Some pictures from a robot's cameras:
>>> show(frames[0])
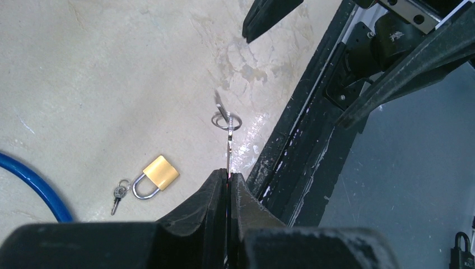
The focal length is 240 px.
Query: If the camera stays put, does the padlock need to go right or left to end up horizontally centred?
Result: right
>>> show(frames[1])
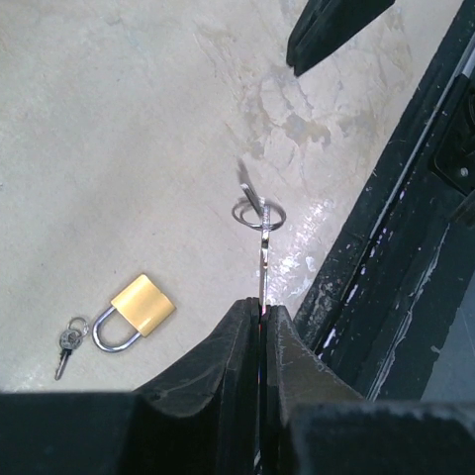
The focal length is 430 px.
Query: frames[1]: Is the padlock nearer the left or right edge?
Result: left
